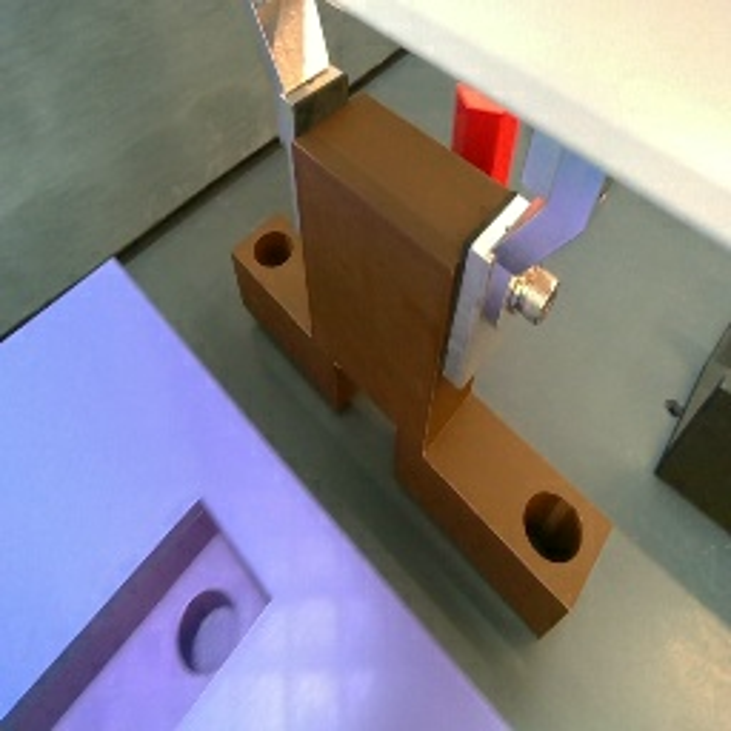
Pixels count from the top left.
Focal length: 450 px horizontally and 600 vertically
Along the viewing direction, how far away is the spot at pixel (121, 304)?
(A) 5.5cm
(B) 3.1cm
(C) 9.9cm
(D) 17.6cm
D
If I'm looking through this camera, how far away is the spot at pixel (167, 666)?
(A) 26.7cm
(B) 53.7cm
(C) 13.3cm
C
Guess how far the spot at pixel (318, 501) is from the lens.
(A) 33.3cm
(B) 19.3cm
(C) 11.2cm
B
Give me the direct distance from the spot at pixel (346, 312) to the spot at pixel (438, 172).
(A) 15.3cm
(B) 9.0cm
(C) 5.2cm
C
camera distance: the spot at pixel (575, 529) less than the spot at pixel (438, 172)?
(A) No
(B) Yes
A
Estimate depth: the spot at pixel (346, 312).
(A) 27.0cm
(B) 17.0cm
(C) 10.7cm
B
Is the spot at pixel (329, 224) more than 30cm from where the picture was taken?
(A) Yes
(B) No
B
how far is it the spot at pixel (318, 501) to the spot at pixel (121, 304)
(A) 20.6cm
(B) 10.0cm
B
